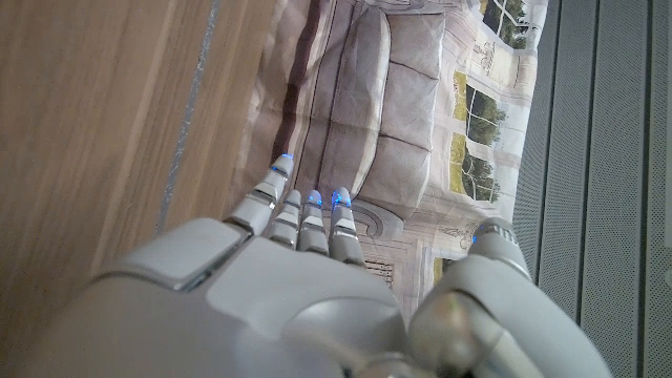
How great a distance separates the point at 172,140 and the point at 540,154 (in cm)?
179.4

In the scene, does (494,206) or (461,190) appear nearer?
(461,190)

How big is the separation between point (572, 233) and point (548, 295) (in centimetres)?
31.5

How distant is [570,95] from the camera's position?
4.307ft

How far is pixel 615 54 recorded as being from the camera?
45.84 inches

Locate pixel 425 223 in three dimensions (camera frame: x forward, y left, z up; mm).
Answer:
(639, -234, -66)

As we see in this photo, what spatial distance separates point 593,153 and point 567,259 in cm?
50.4

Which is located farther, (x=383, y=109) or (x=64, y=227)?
(x=383, y=109)

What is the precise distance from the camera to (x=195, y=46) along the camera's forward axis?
27.5 cm

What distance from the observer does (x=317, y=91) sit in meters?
0.556

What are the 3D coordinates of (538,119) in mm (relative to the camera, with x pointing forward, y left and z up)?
(1451, -1232, 448)

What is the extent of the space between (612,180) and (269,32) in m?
1.538

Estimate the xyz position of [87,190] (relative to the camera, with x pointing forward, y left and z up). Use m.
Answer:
(0.172, 0.186, 0.004)

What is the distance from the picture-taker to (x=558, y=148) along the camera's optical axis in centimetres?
131.2

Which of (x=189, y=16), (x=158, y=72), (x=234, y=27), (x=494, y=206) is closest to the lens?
(x=158, y=72)

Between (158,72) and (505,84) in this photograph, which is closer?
(158,72)

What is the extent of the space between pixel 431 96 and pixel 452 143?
4.99 inches

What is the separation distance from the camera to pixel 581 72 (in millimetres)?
1291

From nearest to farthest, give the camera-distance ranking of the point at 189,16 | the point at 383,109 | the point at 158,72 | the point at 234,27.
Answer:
the point at 158,72 → the point at 189,16 → the point at 234,27 → the point at 383,109

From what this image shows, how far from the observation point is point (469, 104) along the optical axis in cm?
71.2

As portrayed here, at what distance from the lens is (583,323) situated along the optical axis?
1048 millimetres

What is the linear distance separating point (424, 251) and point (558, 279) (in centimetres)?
104.6

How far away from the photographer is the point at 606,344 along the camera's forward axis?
968mm
